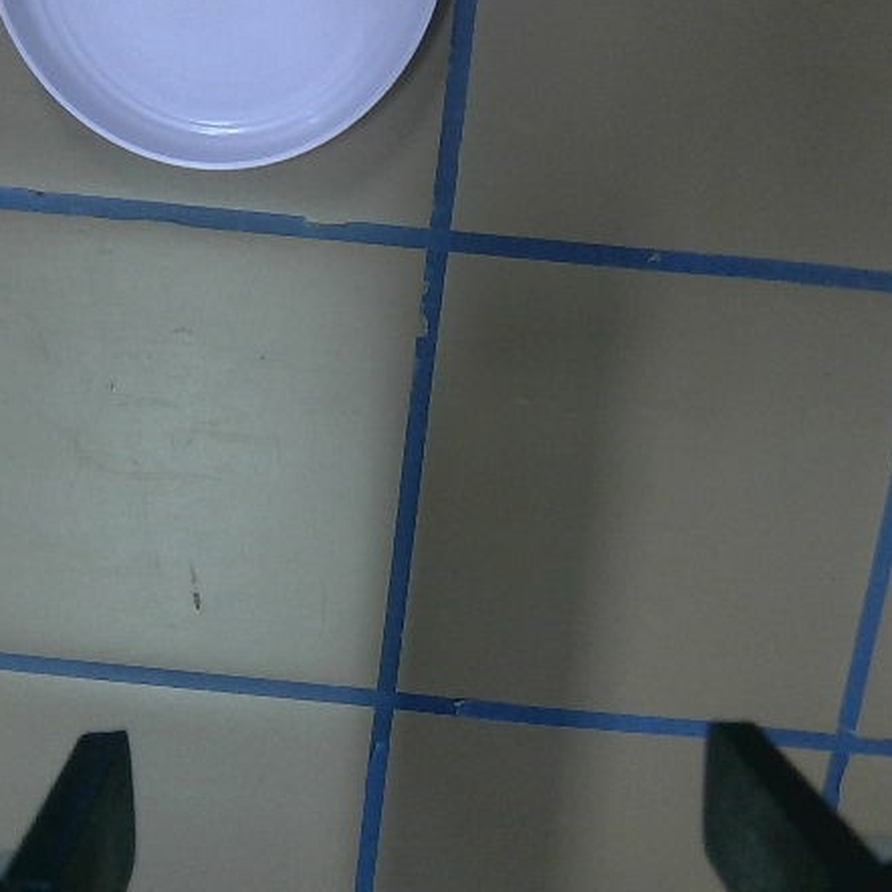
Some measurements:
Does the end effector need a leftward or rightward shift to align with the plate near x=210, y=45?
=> Left.
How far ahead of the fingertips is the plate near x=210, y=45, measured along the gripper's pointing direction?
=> About 28.7 centimetres.
